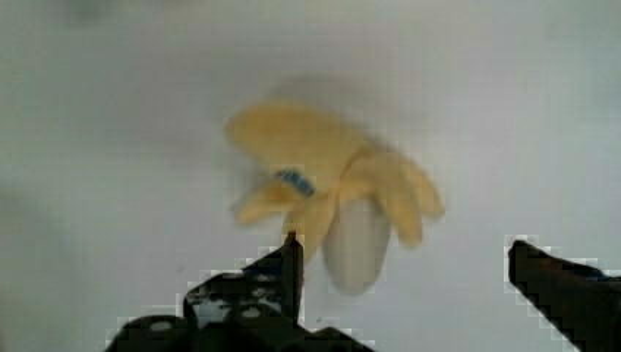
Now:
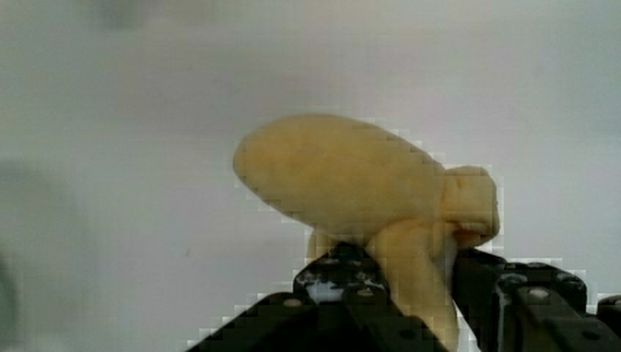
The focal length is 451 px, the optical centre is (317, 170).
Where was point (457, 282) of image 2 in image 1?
moved
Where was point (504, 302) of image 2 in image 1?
on the gripper
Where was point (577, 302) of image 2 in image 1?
on the gripper
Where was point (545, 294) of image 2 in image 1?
on the gripper
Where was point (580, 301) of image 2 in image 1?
on the gripper
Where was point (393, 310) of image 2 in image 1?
on the gripper
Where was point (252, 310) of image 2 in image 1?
on the gripper
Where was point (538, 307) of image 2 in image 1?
on the gripper
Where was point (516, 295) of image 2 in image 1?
on the gripper
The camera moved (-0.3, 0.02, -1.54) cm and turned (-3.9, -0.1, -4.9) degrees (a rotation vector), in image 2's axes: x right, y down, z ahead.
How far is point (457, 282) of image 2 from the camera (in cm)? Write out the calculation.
Same point in image 1: it moved, so can't triangulate
Depth ~ 15.2 cm
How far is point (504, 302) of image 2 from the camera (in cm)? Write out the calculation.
Same point in image 1: it moves with the camera, so can't triangulate
Depth ~ 12.2 cm
